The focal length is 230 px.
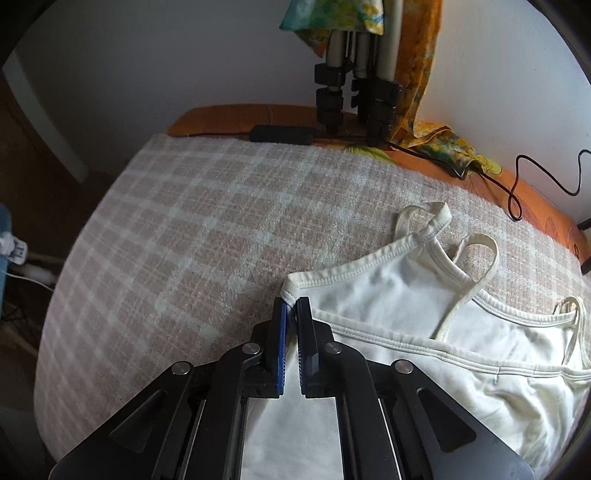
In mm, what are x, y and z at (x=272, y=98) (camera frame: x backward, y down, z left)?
(-240, -189, 28)

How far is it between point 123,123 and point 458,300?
2.320 ft

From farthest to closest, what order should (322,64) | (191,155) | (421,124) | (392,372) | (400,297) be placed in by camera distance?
(191,155)
(421,124)
(322,64)
(400,297)
(392,372)

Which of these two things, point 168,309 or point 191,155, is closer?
point 168,309

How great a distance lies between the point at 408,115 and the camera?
16.3 centimetres

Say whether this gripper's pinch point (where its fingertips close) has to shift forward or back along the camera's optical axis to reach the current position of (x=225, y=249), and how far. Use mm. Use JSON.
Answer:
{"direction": "forward", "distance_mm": 33}

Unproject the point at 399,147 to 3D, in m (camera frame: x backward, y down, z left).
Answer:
(-0.185, -0.096, -0.102)

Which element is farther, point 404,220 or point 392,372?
point 404,220

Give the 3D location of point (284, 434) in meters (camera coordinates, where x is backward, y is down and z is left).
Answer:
(-0.095, 0.107, 0.006)

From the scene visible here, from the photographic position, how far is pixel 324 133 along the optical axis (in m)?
0.21

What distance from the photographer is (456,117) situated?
16.2 cm

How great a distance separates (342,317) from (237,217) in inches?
4.35

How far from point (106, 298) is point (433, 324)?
0.26 m

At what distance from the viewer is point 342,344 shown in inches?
3.18

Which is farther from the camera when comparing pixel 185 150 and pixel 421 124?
pixel 185 150

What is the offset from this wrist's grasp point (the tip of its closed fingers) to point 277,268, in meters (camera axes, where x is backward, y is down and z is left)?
(-0.021, -0.022, 0.013)

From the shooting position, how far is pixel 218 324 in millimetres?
135

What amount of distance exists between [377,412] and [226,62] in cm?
34.3

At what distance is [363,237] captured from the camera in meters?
0.15

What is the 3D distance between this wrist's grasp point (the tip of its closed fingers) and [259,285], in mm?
31

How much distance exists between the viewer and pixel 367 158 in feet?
0.61

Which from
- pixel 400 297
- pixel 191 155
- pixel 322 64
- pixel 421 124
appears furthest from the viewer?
pixel 191 155

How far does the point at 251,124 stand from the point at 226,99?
8.3 cm

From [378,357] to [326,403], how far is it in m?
0.04

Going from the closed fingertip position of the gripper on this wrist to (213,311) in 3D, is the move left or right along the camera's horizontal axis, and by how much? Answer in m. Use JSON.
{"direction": "left", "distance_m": 0.055}

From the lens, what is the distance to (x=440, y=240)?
13.9cm

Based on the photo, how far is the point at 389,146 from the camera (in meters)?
0.19
